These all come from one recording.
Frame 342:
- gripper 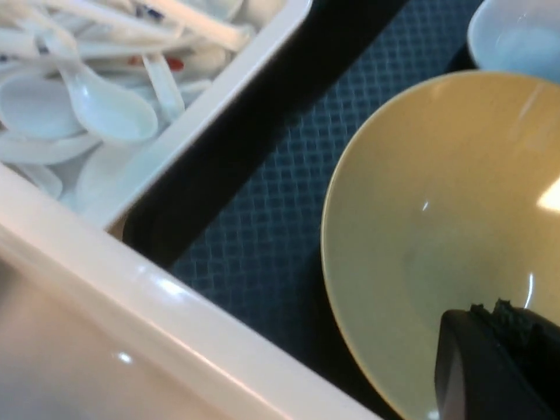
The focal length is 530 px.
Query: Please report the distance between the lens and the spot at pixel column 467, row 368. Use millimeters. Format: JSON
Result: {"result_mm": 93}
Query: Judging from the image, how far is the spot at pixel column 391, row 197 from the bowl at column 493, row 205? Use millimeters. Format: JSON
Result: {"result_mm": 82}
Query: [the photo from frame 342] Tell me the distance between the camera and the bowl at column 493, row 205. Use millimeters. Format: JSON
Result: {"result_mm": 370}
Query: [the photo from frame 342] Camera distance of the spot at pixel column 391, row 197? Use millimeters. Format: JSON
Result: {"result_mm": 343}
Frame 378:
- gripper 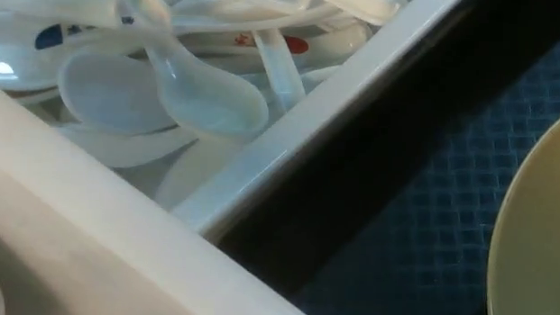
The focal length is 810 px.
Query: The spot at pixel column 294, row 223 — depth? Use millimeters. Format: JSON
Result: {"result_mm": 402}
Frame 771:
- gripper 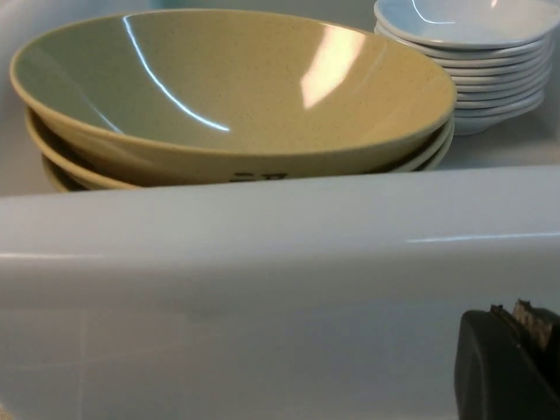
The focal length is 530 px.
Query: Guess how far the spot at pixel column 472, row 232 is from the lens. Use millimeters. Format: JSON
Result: {"result_mm": 126}
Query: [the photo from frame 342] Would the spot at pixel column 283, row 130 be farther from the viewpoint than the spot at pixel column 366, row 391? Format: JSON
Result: {"result": true}
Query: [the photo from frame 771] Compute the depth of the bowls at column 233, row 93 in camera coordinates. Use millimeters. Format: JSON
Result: {"result_mm": 370}
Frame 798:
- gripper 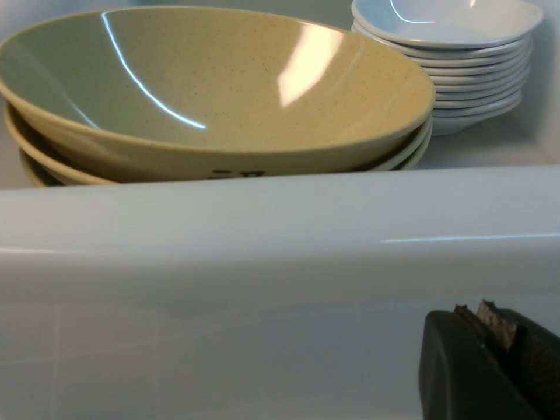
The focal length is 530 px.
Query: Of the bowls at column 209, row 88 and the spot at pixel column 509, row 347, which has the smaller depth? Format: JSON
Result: {"result": "spot at pixel column 509, row 347"}
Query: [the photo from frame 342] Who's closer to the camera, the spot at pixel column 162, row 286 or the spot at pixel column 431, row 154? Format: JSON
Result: {"result": "spot at pixel column 162, row 286"}
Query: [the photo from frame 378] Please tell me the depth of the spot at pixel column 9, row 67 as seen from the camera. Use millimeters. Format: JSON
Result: {"result_mm": 389}
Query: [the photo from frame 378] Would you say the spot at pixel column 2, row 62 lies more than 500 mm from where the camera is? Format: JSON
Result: {"result": false}
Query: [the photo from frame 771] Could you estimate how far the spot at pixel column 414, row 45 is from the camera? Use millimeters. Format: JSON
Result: {"result_mm": 380}
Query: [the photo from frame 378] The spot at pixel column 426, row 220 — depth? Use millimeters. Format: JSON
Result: {"result_mm": 397}
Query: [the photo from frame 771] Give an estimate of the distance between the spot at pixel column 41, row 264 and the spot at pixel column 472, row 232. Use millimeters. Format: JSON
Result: {"result_mm": 104}
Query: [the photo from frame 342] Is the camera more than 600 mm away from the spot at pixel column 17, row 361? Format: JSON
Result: {"result": false}
